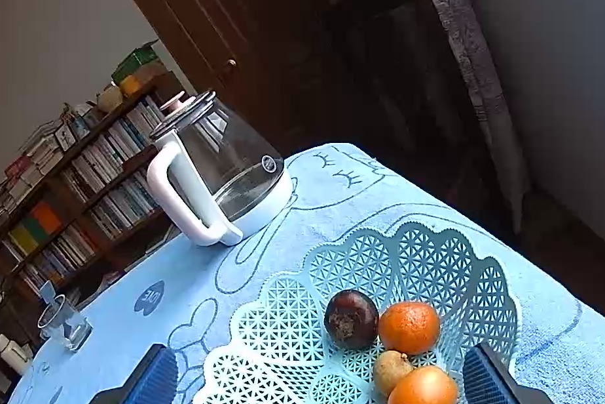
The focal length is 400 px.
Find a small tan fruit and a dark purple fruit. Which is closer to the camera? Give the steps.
Small tan fruit: at (391, 366), depth ≈ 22.6 cm
Dark purple fruit: at (351, 315), depth ≈ 27.4 cm
Comparison: 22.6 < 27.4
Answer: small tan fruit
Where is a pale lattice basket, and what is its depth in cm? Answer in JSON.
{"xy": [279, 378], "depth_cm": 28.9}
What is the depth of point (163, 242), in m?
1.957
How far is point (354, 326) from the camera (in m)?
0.272
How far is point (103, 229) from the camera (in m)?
1.935
